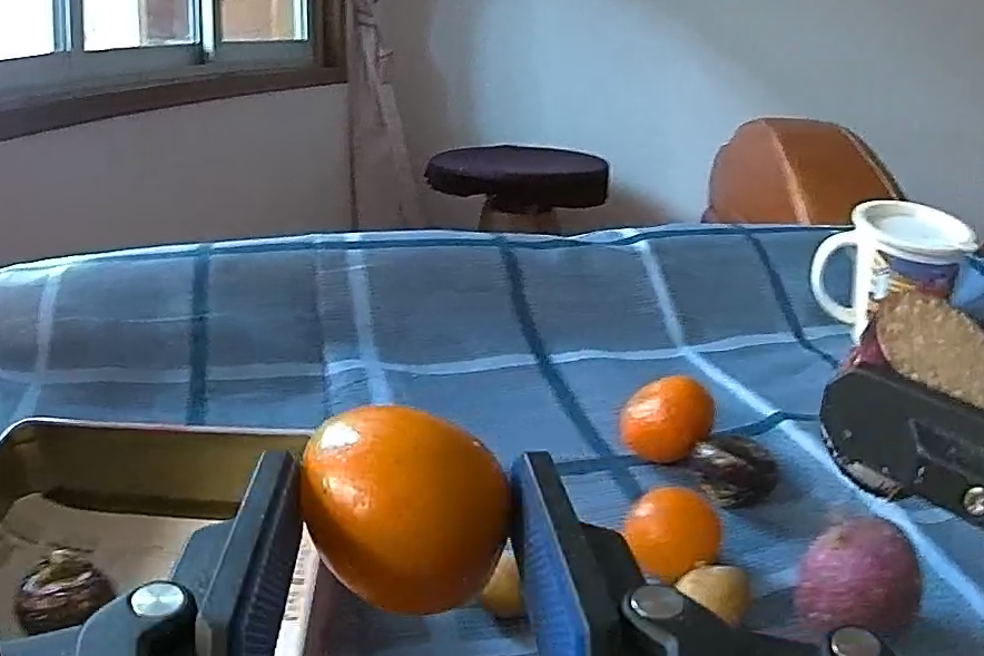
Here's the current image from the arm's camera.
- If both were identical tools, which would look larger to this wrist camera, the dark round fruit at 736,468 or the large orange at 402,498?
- the large orange
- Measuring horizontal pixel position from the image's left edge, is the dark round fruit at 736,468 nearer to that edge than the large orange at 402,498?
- no
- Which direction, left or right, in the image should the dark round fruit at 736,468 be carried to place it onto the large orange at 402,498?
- left
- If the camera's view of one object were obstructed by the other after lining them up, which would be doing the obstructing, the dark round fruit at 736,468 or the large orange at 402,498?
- the large orange
